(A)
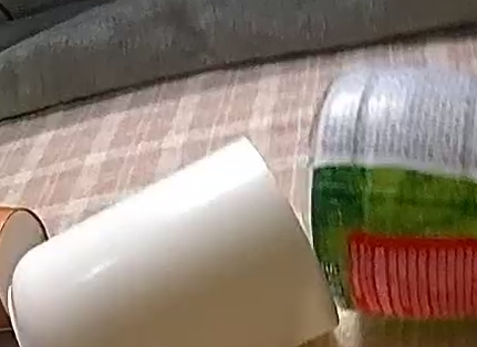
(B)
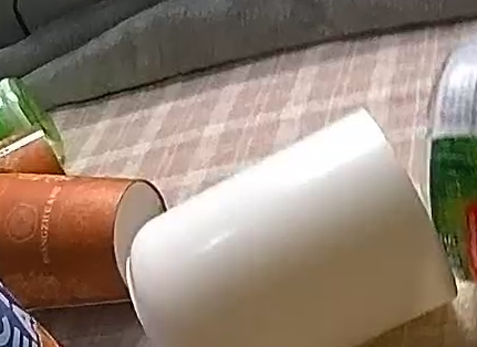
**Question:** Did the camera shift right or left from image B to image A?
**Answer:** right

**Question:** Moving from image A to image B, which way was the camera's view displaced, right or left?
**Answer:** left

